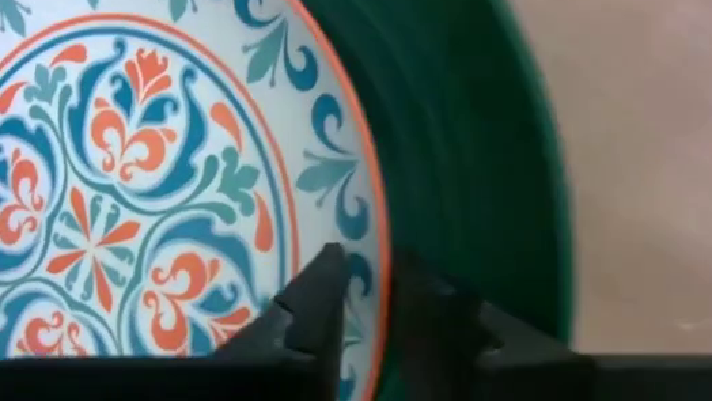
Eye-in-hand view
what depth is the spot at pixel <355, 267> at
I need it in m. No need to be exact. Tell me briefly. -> 0.12 m or so.
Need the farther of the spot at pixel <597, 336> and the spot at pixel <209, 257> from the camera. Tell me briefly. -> Looks like the spot at pixel <209, 257>.
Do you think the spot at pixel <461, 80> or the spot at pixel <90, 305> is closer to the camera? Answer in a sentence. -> It's the spot at pixel <461, 80>.
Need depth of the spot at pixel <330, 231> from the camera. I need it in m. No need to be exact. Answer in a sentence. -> It's 0.12 m away.
